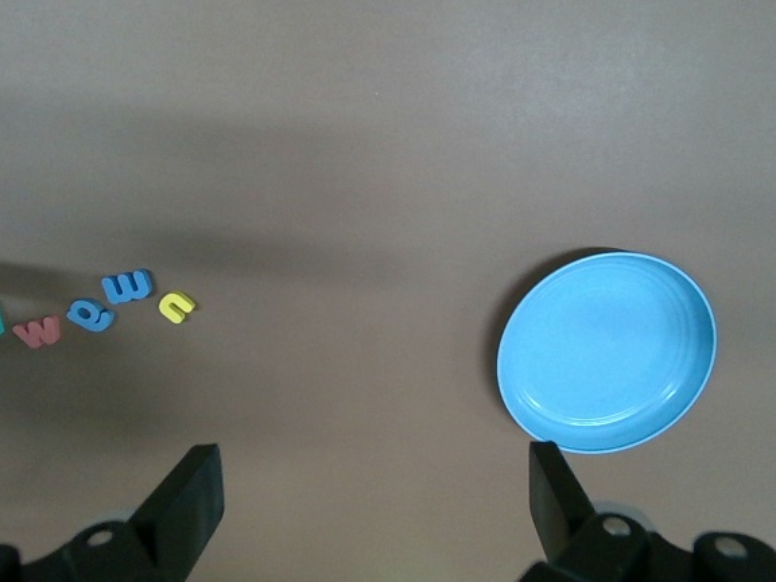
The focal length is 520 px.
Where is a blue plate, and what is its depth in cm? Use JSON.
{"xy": [606, 352], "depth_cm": 47.7}
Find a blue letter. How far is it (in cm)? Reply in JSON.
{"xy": [86, 313], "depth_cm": 44.7}
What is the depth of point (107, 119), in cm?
40.4
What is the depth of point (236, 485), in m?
0.51
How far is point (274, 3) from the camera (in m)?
0.39
